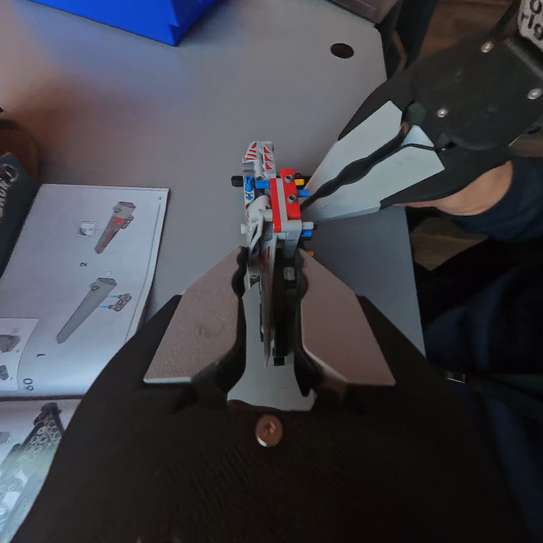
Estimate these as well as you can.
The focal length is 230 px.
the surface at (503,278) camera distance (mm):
226
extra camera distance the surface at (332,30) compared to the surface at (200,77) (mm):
55
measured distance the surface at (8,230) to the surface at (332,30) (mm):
496
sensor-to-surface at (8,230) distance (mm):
202
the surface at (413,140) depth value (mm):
157
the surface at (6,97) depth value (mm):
266
